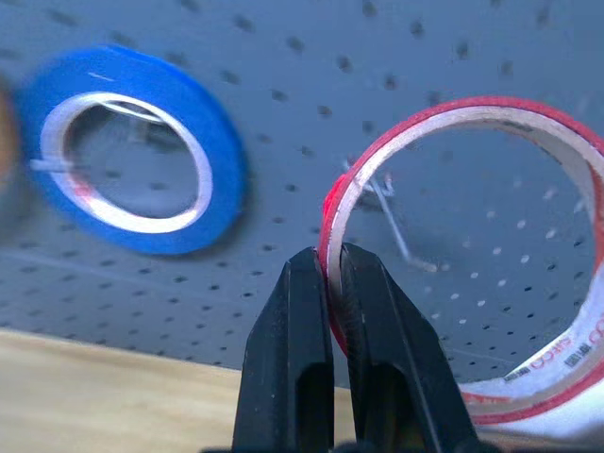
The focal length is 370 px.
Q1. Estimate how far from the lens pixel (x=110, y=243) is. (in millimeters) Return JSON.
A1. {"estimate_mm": 222}

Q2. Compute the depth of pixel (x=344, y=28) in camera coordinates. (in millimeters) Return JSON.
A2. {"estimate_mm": 155}

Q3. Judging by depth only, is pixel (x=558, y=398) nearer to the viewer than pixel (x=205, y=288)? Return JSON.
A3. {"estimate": true}

